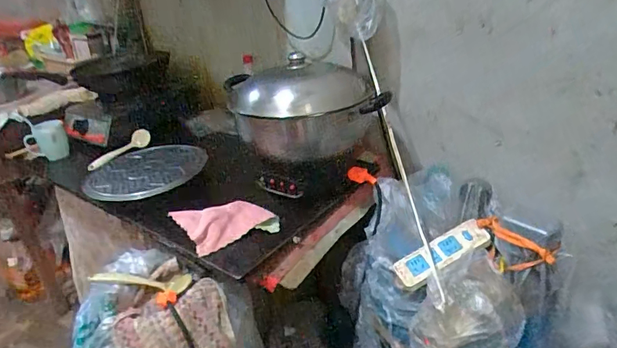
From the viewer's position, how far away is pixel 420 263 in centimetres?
79.3

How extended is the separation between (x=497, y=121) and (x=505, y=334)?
1.606 ft

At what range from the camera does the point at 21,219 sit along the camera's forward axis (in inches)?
70.36

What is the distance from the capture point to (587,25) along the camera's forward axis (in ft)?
2.73

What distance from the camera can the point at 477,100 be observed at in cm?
101.7

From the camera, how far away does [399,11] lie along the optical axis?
1.05 metres

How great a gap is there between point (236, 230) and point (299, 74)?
354mm

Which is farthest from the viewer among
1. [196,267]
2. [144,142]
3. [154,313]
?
[144,142]

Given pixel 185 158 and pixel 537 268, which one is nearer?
pixel 537 268

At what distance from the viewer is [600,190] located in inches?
35.84

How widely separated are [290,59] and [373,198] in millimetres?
356

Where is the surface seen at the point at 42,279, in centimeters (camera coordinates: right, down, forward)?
(-105.9, 41.9, 178.6)

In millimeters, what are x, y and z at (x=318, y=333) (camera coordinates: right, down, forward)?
(25, 383, 1083)

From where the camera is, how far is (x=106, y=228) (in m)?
1.49

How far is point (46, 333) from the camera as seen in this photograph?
1792mm

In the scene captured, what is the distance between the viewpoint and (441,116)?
3.562ft

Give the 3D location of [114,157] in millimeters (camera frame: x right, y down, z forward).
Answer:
(-524, -43, 1211)

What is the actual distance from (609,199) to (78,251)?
1666 mm

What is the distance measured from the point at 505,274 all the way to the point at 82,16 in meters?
1.91

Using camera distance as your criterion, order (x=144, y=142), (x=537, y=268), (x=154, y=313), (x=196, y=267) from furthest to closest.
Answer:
(x=144, y=142)
(x=196, y=267)
(x=154, y=313)
(x=537, y=268)

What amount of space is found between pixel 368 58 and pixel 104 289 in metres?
0.77

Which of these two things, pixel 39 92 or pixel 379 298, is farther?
pixel 39 92
